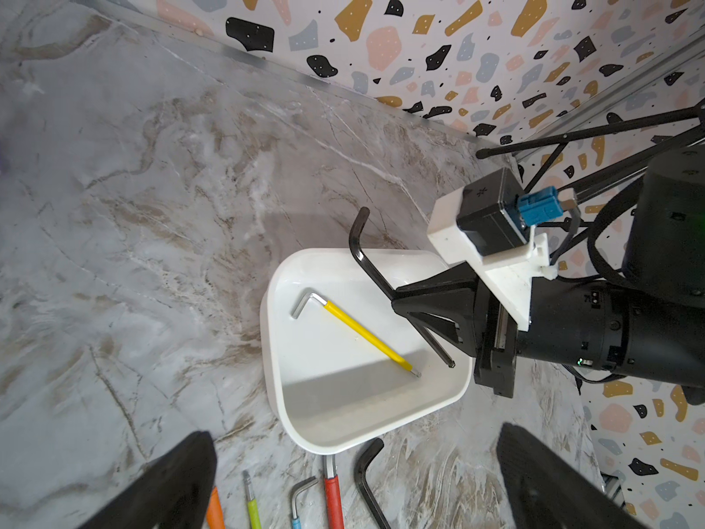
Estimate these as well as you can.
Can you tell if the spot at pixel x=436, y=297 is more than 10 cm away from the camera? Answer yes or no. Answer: yes
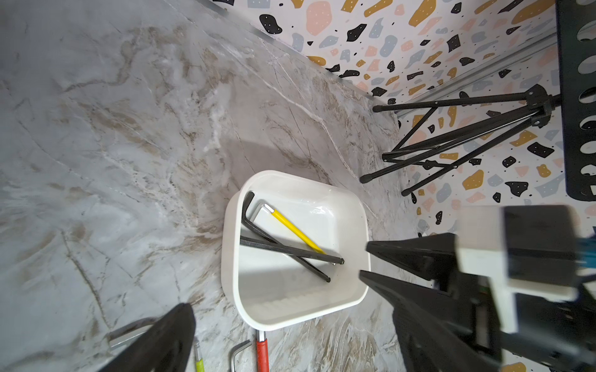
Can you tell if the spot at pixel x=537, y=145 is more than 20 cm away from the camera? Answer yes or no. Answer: yes
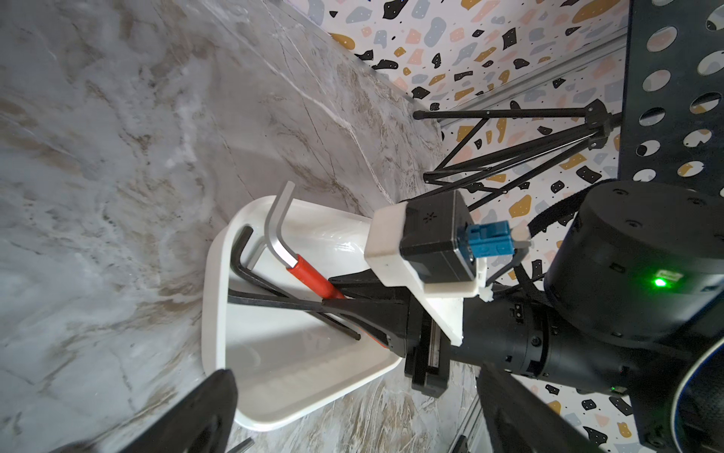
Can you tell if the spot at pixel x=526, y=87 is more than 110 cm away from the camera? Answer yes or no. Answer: no
